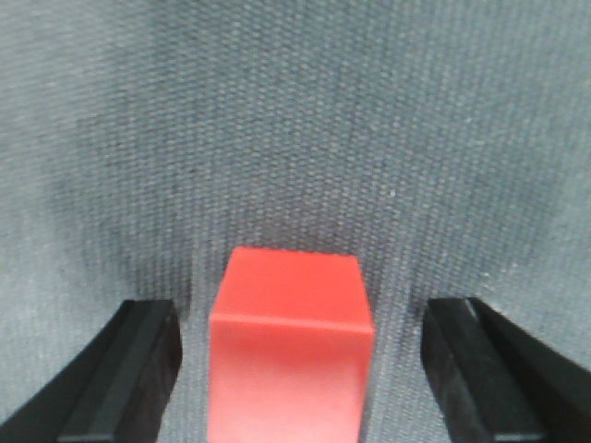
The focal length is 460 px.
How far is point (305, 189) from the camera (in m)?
0.118
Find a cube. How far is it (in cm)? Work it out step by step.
Location: (291, 351)
Opposite edges: (209, 344), (373, 347)
Size in the image = sqrt((373 - 209)**2 + (347 - 344)**2) = 164 px
Actual size ~ 3.4 cm
Depth = focal length * actual size / size in the image = 460 * 3.4 / 164 = 9.5 cm
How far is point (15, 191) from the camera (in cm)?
12.0
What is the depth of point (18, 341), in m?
0.134
